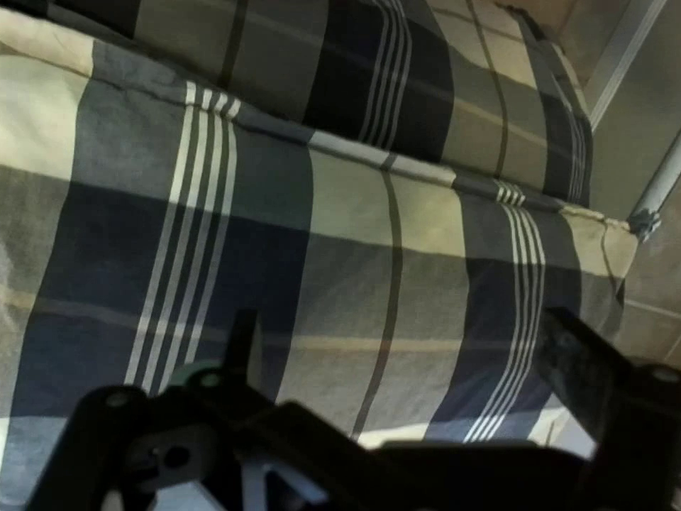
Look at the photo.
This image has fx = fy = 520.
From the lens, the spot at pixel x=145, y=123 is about 12.0in away.
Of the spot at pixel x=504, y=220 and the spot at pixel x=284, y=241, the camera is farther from the spot at pixel x=504, y=220.
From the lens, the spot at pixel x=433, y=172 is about 17.9in away.
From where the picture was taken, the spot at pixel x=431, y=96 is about 21.8in away.
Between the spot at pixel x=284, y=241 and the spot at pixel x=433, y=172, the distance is 6.8in.
